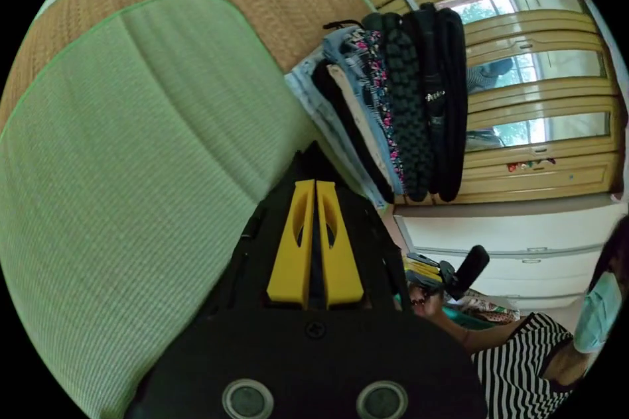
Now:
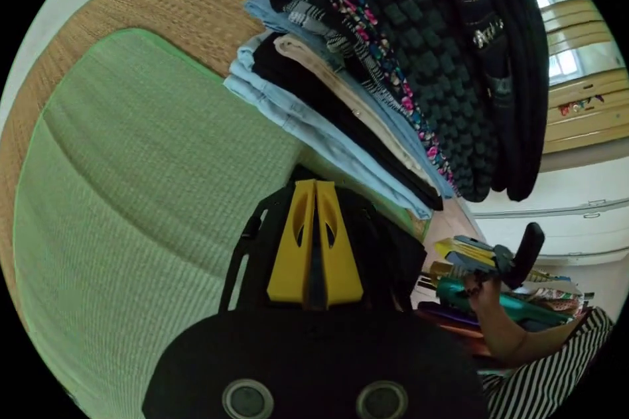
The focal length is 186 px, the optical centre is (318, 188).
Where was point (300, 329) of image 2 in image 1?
on the gripper
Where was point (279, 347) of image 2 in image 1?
on the gripper
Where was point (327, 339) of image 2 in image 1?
on the gripper
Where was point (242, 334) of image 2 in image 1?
on the gripper
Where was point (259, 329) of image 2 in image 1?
on the gripper
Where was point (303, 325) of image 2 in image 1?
on the gripper
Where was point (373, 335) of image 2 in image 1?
on the gripper
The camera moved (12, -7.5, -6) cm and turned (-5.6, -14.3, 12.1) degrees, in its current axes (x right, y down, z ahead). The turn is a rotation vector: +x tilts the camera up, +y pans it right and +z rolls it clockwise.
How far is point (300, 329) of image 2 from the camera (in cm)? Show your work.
In image 1: it moves with the camera, so can't triangulate
Estimated depth ≈ 4.7 cm
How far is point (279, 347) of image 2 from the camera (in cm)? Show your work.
In image 1: it moves with the camera, so can't triangulate
Estimated depth ≈ 4.2 cm
